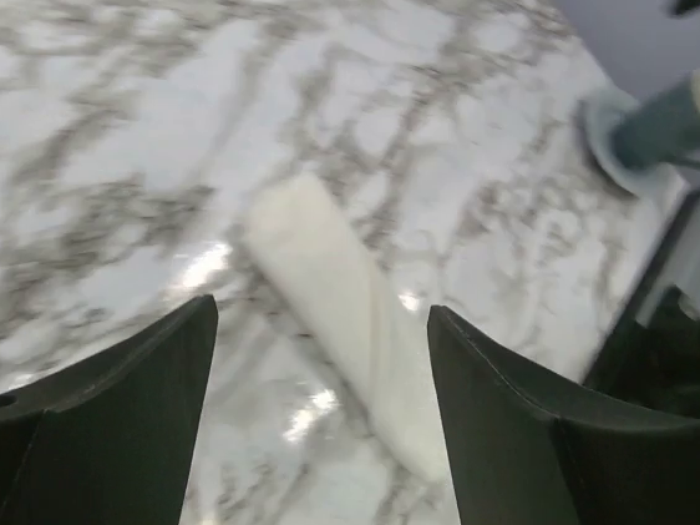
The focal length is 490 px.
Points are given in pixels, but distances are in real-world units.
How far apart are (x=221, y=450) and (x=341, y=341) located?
11.5cm

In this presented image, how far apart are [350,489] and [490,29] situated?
1.697 ft

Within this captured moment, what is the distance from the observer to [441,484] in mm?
409

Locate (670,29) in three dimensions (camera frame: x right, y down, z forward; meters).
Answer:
(0.409, -0.297, 0.618)

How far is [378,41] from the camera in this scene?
1.602 ft

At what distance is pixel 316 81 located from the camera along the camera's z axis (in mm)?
444

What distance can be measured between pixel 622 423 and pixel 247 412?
1.050 ft

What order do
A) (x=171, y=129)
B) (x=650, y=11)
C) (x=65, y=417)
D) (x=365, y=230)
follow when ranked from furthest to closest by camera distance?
(x=650, y=11)
(x=365, y=230)
(x=171, y=129)
(x=65, y=417)

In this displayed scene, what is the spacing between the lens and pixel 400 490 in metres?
0.392

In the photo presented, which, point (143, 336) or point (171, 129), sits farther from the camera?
point (171, 129)

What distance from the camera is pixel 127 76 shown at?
366 millimetres

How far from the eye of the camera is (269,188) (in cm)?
39.8

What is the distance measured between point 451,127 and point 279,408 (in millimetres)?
328

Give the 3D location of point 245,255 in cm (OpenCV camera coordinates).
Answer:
(-8.1, -0.6, 37.7)

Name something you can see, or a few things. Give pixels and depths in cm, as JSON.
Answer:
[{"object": "teal cup", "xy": [668, 125], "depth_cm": 55.5}, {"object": "napkin", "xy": [338, 312], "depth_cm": 38.0}]

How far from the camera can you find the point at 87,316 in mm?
319

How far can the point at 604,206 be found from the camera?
0.593 meters

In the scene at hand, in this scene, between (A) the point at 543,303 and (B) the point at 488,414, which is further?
(A) the point at 543,303
